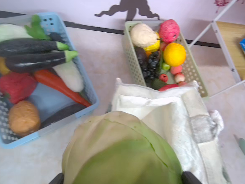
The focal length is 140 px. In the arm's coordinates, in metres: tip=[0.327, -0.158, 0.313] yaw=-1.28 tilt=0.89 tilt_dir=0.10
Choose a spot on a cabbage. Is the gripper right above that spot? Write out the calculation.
Cabbage: at (116, 144)
Spot straight below the gripper: (121, 182)
Error right in the picture ≈ -0.009 m
Error up in the picture ≈ 0.020 m
Picture right, in the arm's axes = (cos(yaw), sin(yaw)) = (cos(-1.28), sin(-1.28)) = (0.287, -0.958)
Picture up, in the arm's axes = (-sin(yaw), cos(yaw)) = (0.958, 0.287)
Move = error right × picture right + error up × picture up = -0.009 × (0.287, -0.958) + 0.020 × (0.958, 0.287) = (0.017, 0.014) m
Target = tip + move = (0.327, -0.158) + (0.017, 0.014) = (0.344, -0.144) m
Distance to move = √(0.017² + 0.014²) = 0.022 m
Lined up (within 0.02 m)? 0.022 ≥ 0.02, so no
